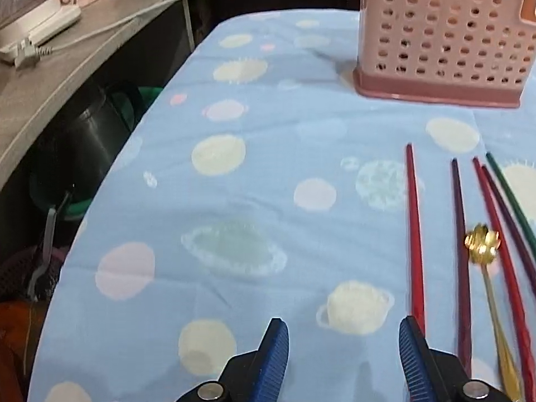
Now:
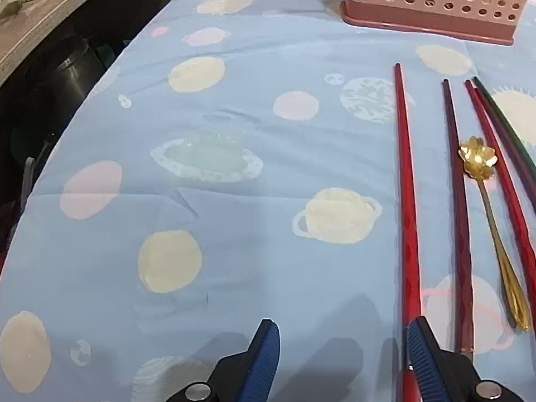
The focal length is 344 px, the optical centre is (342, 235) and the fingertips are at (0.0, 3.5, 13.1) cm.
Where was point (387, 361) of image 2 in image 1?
out of view
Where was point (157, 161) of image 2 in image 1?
[187, 248]
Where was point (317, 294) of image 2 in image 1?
[336, 378]
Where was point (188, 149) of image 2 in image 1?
[216, 238]
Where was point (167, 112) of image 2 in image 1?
[193, 195]
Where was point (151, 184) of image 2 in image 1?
[184, 272]
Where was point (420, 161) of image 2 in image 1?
[429, 250]
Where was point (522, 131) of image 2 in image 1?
[526, 207]
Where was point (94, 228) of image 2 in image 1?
[132, 310]
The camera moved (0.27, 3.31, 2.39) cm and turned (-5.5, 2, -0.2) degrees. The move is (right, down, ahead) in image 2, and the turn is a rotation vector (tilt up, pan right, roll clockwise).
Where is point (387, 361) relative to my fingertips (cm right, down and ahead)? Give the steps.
In image 1: out of view, so can't triangulate
Depth ≈ 14.2 cm
Right of the camera ≈ 2.0 cm
Down from the camera ≈ 5.5 cm
From the fingertips = (right, down, depth) − fingertips = (2.0, 5.5, 14.2) − (0.0, 3.5, 13.1) = (2.0, 2.0, 1.1) cm
Between the fingers? no
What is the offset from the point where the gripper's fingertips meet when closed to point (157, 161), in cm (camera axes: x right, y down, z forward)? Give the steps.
In image 1: (187, 248)
Lens distortion: too large to triangulate
Depth ≈ 18.3 cm
Right of the camera ≈ -11.2 cm
Down from the camera ≈ -4.5 cm
From the fingertips = (right, down, depth) − fingertips = (-11.2, -4.5, 18.3) − (0.0, 3.5, 13.1) = (-11.2, -8.0, 5.2) cm
Between the fingers? no
